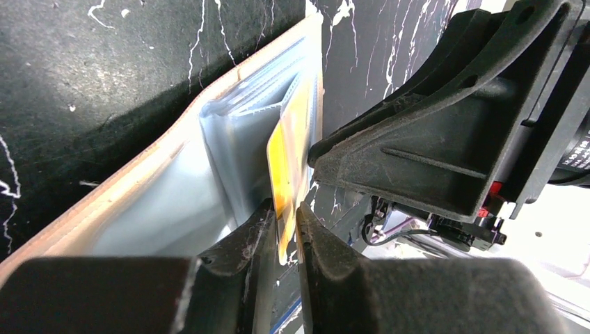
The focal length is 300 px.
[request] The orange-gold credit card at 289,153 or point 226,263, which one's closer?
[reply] Point 226,263 is closer.
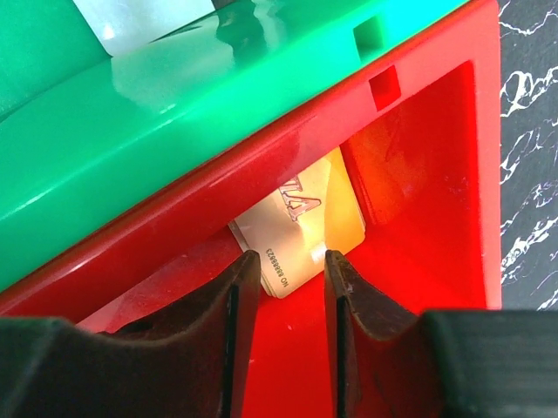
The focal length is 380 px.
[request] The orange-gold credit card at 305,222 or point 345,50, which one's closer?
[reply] Point 345,50 is closer.
